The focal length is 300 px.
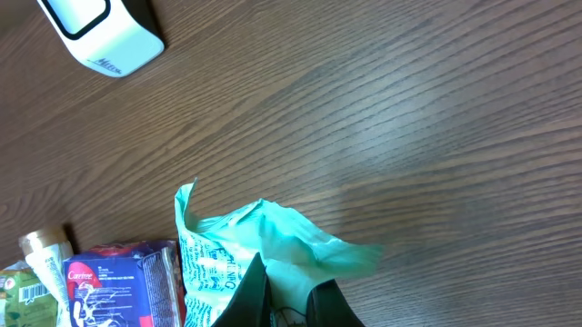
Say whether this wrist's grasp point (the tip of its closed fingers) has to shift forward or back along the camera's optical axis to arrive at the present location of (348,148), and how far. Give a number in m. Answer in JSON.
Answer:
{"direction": "forward", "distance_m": 0.189}

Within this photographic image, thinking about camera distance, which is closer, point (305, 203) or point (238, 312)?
point (238, 312)

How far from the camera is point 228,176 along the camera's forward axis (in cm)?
32.8

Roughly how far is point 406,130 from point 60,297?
45.0 cm

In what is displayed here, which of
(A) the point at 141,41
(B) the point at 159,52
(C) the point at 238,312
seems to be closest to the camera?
(C) the point at 238,312

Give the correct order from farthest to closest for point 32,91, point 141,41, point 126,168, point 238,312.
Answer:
1. point 32,91
2. point 126,168
3. point 141,41
4. point 238,312

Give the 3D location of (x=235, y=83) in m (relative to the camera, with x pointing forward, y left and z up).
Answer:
(0.323, 0.057, 0.087)

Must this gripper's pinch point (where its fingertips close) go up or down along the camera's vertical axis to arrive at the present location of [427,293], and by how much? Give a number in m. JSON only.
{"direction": "down", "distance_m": 0.083}

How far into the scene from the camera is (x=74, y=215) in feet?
1.349

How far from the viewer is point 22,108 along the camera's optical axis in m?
0.447

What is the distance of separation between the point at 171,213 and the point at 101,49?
198 millimetres

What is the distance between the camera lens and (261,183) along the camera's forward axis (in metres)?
0.315

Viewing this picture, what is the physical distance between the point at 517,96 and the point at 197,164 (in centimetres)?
31.4

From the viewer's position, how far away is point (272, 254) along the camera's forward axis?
8.1 centimetres

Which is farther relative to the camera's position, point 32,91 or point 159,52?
point 32,91

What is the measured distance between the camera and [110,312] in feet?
1.005

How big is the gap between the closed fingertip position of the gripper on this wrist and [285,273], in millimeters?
20

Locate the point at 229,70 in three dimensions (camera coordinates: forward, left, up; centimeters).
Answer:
(32.6, 6.5, 10.2)

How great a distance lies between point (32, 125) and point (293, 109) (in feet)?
1.360

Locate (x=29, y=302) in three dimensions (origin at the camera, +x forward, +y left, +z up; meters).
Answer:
(0.392, 0.346, -0.187)

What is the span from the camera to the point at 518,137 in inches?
9.36

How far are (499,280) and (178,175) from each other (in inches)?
13.20

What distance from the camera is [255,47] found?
12.39 inches

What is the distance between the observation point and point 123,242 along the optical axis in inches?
15.01

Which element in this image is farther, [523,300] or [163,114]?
[163,114]

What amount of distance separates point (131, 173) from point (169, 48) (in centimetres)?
16.3

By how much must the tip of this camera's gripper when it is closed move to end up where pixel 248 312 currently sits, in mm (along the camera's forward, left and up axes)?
(-35, 8, 4)
